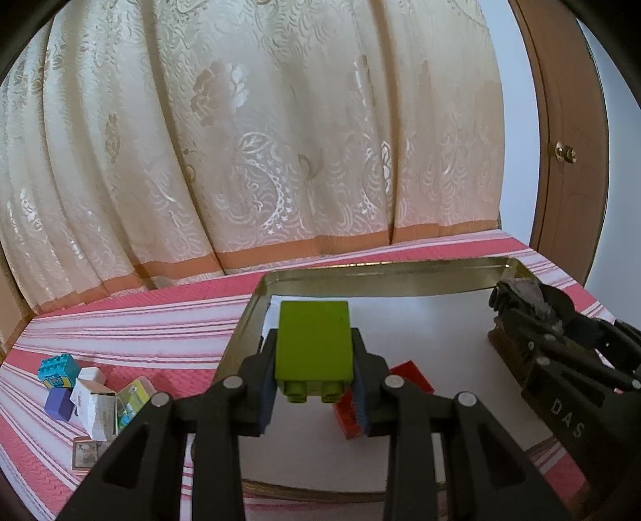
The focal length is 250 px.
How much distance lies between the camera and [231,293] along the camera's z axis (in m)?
0.316

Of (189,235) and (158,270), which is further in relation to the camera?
(158,270)

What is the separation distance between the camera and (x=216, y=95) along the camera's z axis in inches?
8.97

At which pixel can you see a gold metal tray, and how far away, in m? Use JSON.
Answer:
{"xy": [385, 275], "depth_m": 0.244}

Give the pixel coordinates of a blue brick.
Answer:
(58, 369)

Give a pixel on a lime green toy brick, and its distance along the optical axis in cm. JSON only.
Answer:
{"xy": [315, 345], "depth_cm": 9.7}

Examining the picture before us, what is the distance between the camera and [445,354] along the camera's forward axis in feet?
0.599

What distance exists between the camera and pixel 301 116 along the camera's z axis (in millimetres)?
273

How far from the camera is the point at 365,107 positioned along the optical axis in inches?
10.00

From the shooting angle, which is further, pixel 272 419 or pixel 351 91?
pixel 351 91

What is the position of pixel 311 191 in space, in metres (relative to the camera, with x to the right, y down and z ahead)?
(-0.002, -0.117, 0.332)

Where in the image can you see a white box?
[94,405]

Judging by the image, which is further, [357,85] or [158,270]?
[158,270]

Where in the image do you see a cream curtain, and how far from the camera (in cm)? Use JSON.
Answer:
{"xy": [261, 140], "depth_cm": 26.9}

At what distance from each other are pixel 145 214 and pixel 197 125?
151mm

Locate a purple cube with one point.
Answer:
[59, 403]

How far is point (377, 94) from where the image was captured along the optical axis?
0.827ft

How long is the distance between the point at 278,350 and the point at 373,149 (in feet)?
0.961

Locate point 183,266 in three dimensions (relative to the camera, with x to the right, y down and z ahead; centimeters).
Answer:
(-20.4, -1.2, 34.6)

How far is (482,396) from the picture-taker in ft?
0.448

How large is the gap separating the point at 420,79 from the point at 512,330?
317mm

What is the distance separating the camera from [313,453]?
0.129 meters

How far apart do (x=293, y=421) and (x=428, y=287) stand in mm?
190
